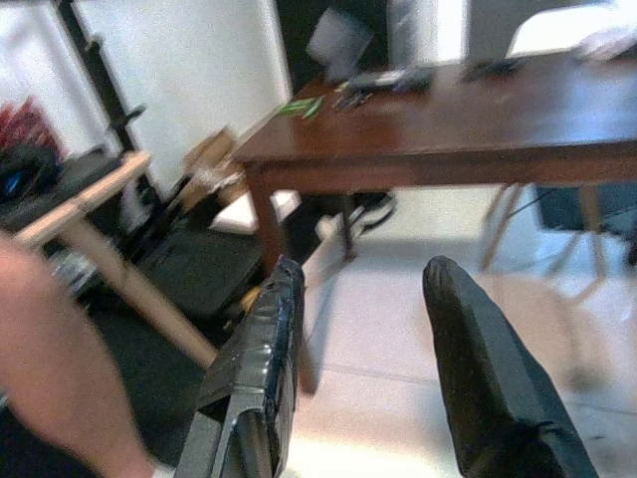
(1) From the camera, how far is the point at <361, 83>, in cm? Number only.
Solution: 93.0
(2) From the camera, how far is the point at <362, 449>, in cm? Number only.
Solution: 91.9
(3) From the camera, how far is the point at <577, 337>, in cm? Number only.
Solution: 106.8
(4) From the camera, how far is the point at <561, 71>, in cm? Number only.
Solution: 85.3
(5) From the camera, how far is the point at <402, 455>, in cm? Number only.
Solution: 89.4
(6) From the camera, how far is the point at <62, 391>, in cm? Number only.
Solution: 48.9
